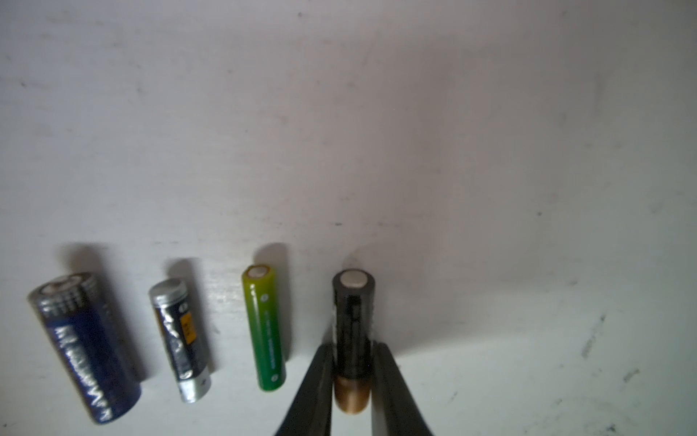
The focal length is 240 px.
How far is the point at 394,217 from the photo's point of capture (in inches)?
3.06

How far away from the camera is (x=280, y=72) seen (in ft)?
0.21

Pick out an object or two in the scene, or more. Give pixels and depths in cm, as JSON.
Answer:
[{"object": "blue battery", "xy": [87, 347], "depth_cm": 7.3}]

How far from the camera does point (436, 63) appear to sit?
0.07 metres

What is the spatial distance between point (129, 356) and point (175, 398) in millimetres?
24

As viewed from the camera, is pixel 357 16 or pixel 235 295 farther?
pixel 235 295

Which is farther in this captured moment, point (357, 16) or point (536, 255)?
point (536, 255)

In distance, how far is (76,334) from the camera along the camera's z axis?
0.233ft

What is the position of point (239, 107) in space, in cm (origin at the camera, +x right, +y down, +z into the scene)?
(-2.9, -2.7, 6.5)

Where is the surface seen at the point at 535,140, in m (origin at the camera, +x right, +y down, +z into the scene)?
(0.056, -0.021, 0.073)

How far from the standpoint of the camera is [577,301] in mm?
93

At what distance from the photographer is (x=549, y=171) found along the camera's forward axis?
0.08 metres

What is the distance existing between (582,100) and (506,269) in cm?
5.3

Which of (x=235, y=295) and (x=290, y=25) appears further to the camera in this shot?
(x=235, y=295)

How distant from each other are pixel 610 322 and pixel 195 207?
0.16m

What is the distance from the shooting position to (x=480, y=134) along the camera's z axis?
71 mm

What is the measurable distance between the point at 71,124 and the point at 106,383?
2.91 inches

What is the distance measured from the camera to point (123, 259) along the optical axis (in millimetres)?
76
